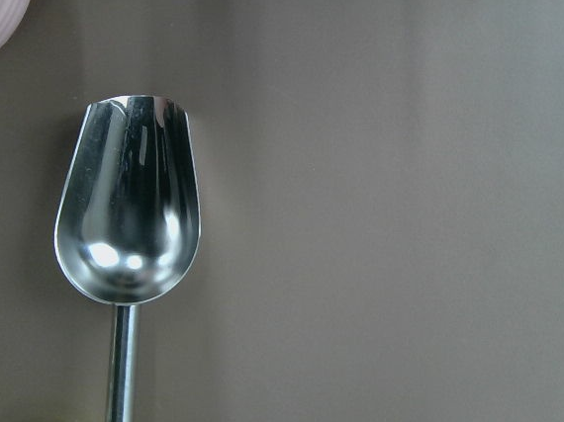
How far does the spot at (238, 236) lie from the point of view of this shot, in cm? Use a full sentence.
The depth of the spot at (238, 236) is 35.5 cm.
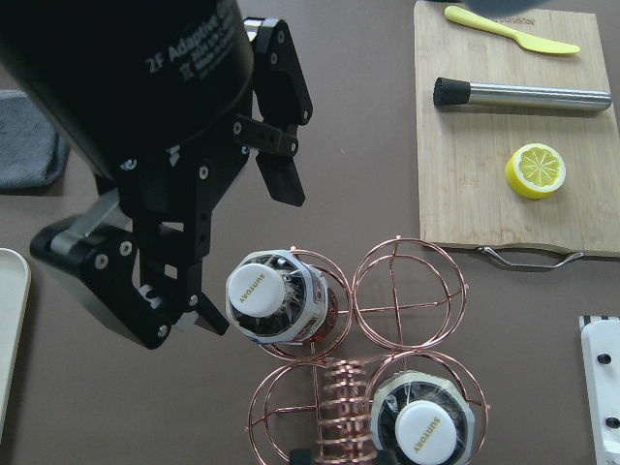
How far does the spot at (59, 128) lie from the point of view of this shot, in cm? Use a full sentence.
The depth of the spot at (59, 128) is 13.9 cm.
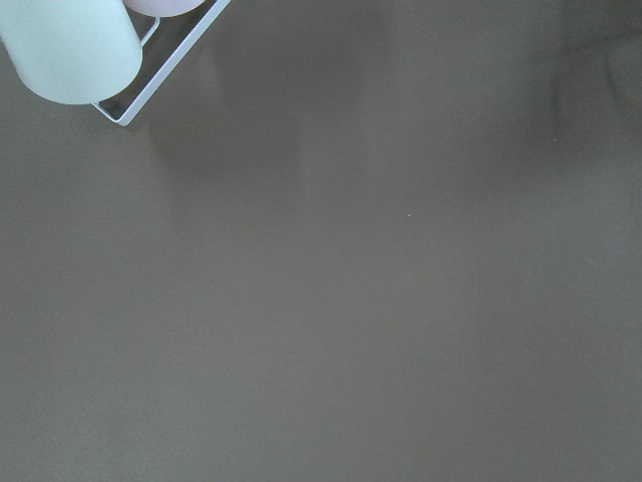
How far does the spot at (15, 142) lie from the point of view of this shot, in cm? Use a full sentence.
The depth of the spot at (15, 142) is 37.1 cm.
